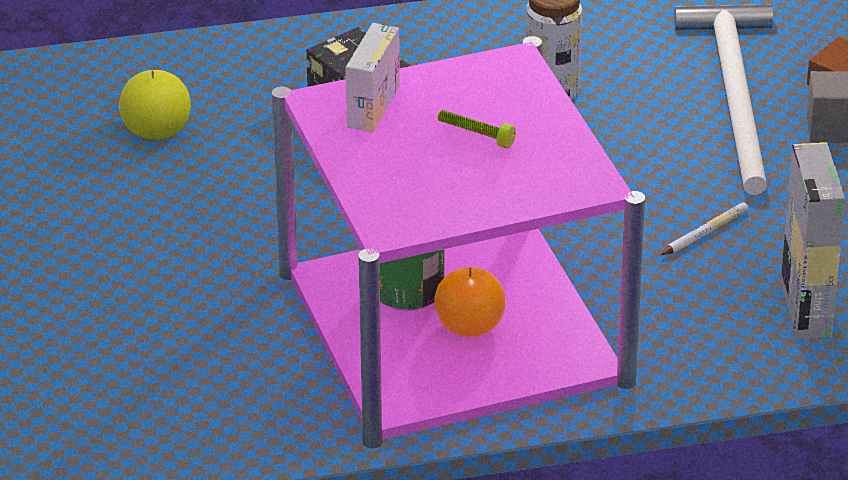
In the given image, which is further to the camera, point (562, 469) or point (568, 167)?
point (562, 469)

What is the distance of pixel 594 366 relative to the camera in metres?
3.097

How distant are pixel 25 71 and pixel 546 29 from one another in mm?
594

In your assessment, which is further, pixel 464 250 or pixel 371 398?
pixel 464 250

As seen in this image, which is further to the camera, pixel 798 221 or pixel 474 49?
pixel 474 49

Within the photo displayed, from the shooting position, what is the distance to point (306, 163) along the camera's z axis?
338.4 cm

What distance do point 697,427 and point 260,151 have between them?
0.629 metres

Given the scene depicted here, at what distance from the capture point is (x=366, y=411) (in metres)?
2.995

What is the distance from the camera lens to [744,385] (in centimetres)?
309.3

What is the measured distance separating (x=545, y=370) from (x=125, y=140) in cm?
60.0

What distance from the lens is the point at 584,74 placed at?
351.3 cm

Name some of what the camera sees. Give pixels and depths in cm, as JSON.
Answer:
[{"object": "pen", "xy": [705, 229], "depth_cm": 327.5}]

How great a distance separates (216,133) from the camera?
3428 millimetres

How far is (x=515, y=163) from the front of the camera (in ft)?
9.835

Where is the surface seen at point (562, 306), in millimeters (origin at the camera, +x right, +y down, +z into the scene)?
(140, 67, 3171)

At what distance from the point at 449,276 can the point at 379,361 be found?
185mm

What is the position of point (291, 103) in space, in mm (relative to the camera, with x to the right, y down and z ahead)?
(-130, -134, 3077)

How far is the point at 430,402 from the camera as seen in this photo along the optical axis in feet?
10.025
